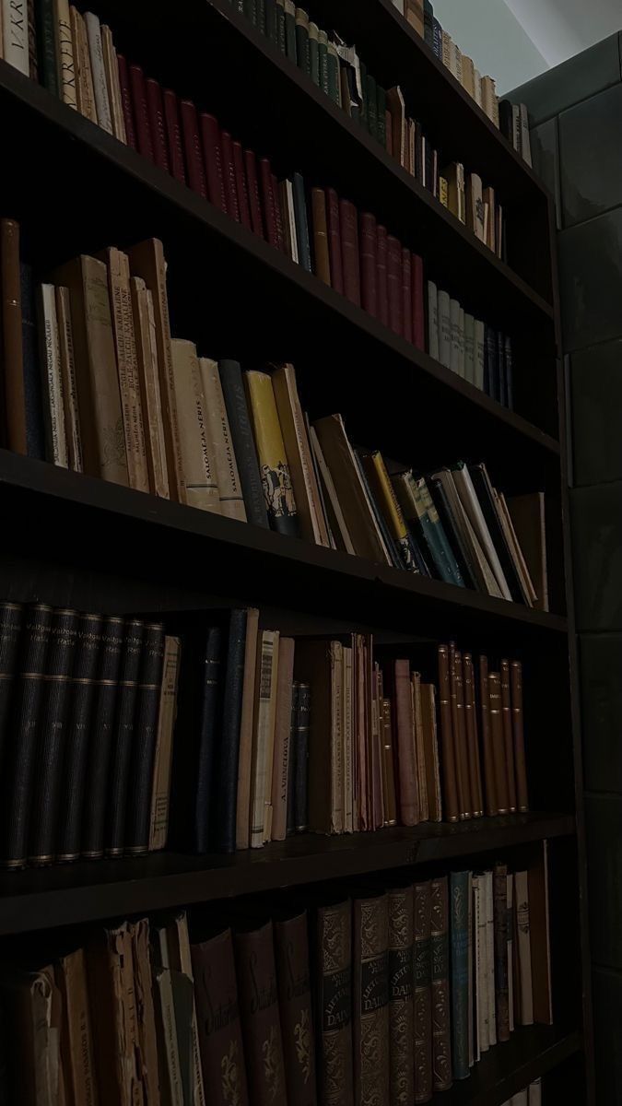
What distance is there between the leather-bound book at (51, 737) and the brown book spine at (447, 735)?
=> about 0.70 meters
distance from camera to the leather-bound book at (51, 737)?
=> about 1.32 meters
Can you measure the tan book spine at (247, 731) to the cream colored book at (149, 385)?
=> about 0.42 meters
